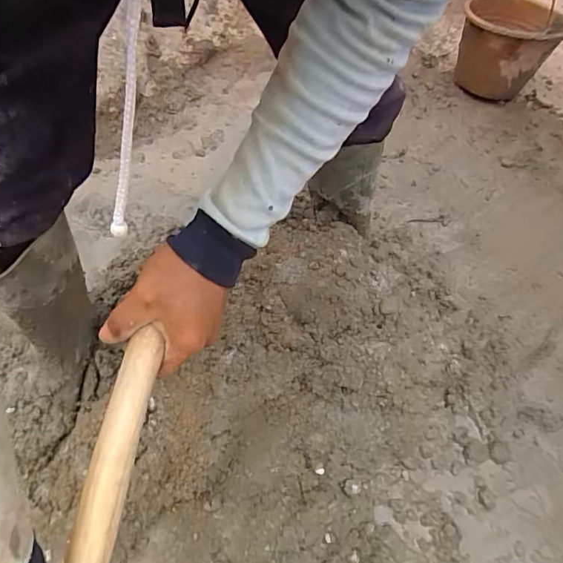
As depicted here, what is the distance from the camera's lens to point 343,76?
0.350m

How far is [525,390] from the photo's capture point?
83.2cm

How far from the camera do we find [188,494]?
2.307 ft

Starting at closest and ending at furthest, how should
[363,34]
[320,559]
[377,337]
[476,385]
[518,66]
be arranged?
[363,34]
[320,559]
[377,337]
[476,385]
[518,66]

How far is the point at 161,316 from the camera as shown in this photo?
367mm

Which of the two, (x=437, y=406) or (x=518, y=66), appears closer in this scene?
(x=437, y=406)

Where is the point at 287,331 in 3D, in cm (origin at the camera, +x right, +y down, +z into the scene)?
(0.9, 7.9, 73.8)

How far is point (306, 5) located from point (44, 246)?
1.293ft

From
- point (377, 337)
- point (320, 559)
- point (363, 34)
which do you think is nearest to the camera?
point (363, 34)

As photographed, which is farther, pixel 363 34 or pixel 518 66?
pixel 518 66

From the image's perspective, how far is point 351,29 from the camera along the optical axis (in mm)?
341

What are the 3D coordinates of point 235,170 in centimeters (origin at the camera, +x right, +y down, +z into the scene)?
(-3.7, -8.9, 37.7)

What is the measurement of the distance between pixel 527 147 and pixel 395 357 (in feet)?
2.592

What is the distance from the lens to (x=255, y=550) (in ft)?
2.166

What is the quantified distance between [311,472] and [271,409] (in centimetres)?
11.1

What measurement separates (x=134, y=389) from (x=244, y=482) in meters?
0.426

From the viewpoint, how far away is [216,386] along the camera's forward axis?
72.1cm

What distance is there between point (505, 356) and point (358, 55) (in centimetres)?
70.8

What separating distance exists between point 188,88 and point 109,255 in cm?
55.7

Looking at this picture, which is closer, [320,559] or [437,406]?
[320,559]

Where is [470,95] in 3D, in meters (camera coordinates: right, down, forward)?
(0.511, -0.504, 1.296)

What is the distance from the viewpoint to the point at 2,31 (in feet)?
1.241

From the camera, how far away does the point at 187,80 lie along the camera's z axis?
49.37 inches
